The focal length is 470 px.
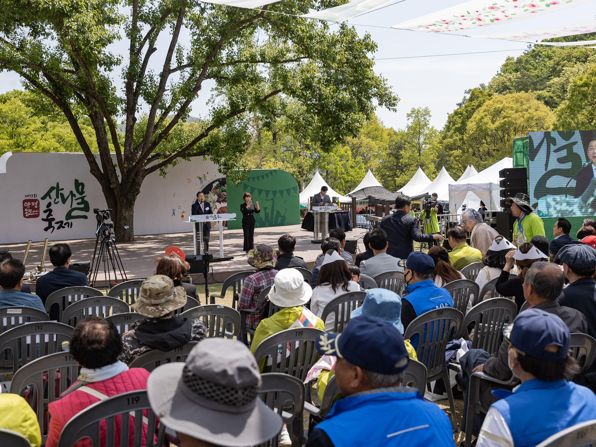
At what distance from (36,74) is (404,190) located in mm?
20128

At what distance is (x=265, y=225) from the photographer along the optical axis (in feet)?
68.0

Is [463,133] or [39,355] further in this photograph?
[463,133]

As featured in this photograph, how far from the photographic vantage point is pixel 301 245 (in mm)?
13643

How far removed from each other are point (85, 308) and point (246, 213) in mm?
7811

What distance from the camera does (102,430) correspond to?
5.79 ft

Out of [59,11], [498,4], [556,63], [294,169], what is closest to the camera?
[498,4]

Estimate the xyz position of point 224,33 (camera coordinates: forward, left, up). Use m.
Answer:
(13.24, 2.08, 5.39)

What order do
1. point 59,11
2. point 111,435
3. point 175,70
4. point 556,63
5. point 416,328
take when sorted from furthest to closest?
1. point 556,63
2. point 175,70
3. point 59,11
4. point 416,328
5. point 111,435

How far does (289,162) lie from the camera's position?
37.5 meters

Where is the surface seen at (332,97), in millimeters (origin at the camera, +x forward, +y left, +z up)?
(13105, -966, 3535)

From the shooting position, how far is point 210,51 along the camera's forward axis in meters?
13.6

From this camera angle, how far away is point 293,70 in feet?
44.8

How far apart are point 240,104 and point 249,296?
10.8 meters

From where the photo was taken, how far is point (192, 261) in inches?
297

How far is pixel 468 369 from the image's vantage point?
2881 mm

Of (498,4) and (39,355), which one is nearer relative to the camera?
(39,355)

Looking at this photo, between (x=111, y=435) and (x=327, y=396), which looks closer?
(x=111, y=435)

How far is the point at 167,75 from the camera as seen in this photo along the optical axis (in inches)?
557

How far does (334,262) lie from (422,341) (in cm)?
112

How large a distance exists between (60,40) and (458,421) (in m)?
11.7

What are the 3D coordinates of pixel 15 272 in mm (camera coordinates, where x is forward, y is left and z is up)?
(3831, 2327, -406)

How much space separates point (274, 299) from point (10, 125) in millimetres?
38437
